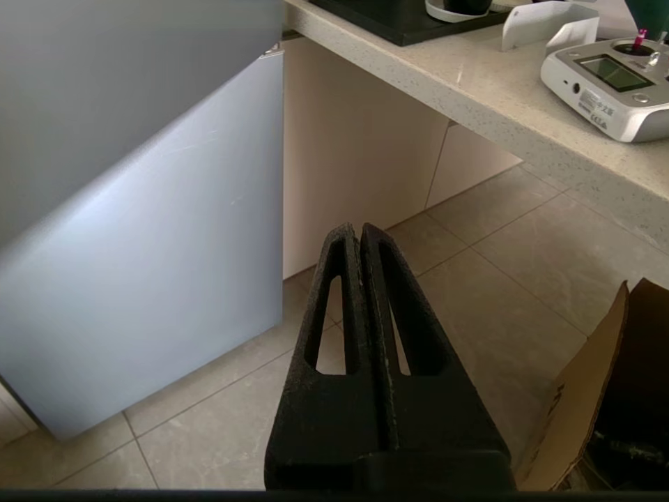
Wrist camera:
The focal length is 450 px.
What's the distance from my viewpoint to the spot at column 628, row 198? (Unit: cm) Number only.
46.7

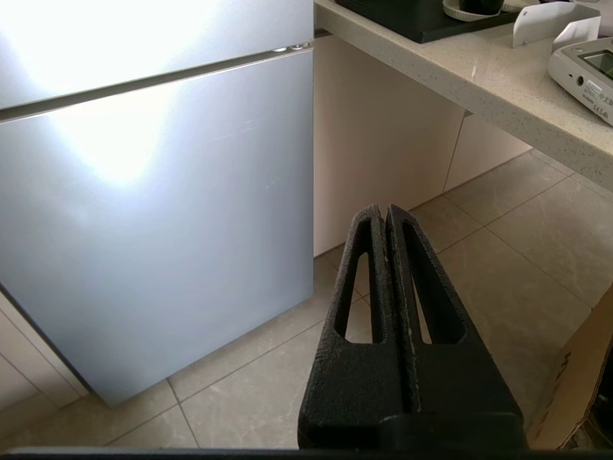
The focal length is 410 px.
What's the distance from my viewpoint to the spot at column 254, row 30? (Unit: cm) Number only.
68.7

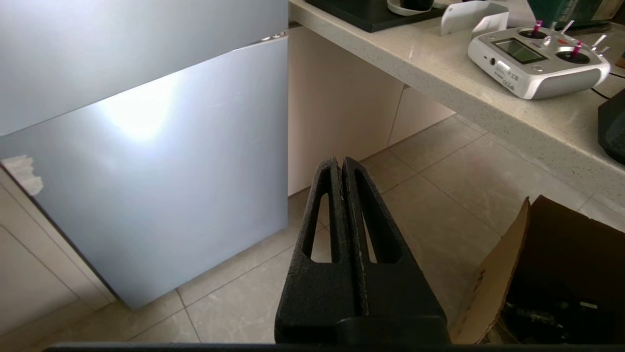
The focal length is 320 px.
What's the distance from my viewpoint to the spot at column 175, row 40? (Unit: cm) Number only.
61.7

